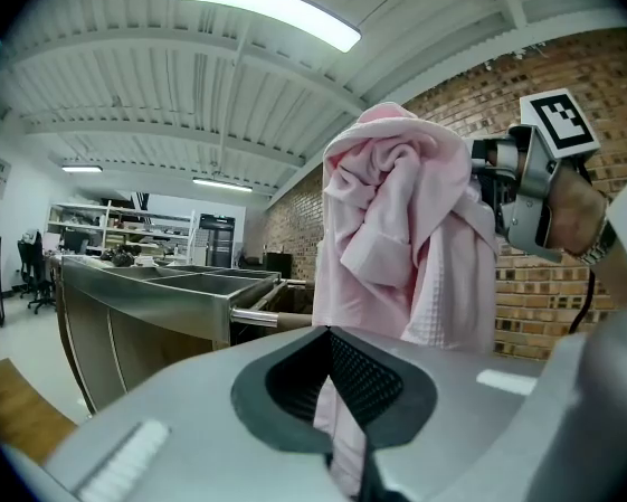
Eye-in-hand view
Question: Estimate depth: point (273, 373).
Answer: 62mm

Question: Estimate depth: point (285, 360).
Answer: 69mm

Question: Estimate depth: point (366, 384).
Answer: 70mm

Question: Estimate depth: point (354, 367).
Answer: 77mm

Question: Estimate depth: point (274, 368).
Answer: 64mm

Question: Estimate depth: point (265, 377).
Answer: 57mm

